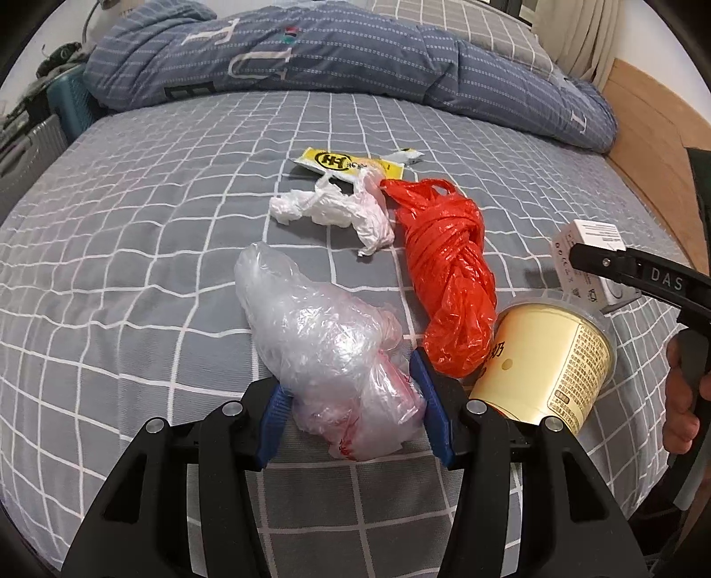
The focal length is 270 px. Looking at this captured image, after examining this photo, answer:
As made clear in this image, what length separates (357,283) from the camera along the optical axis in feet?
0.609

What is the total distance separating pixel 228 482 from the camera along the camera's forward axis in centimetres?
4.6

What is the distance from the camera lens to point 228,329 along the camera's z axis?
5.83 inches

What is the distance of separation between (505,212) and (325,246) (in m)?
0.216

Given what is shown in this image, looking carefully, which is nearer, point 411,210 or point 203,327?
point 203,327

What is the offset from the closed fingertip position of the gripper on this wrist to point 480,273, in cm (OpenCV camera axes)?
(7.6, -4.6, 1.9)

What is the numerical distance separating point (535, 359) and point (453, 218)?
0.322ft

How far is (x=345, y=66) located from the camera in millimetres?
448

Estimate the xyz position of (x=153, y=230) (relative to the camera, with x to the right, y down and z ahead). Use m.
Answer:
(-0.177, -0.055, 0.192)

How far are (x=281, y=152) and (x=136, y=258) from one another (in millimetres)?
210

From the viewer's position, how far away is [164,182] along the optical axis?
24.3cm

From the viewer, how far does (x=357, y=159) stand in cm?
28.3

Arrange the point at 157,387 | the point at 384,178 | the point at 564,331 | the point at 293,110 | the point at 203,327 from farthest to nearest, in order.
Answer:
the point at 293,110
the point at 384,178
the point at 203,327
the point at 157,387
the point at 564,331

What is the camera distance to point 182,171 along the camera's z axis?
0.847ft

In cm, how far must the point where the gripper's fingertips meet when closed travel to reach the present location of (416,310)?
6.9

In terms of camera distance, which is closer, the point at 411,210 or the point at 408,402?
the point at 408,402

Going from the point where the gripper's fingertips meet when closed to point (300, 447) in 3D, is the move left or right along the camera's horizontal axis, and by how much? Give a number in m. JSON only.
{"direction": "left", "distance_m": 0.027}

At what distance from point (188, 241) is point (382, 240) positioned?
15.4cm

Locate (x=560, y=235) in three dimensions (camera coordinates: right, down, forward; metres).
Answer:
(0.162, -0.044, 0.166)

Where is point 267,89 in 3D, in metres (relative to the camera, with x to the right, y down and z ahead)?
(-0.206, -0.487, 0.501)

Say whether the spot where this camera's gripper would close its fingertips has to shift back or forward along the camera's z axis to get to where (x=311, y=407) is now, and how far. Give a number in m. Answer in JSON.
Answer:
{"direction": "back", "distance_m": 0.043}

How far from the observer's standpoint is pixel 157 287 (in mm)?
161

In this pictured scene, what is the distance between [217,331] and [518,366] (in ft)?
0.528

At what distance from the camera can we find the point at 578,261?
143mm

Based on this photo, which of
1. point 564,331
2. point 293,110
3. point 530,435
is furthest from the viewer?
point 293,110

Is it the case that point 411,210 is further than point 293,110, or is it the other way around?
point 293,110

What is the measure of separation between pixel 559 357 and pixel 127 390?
22.5 centimetres
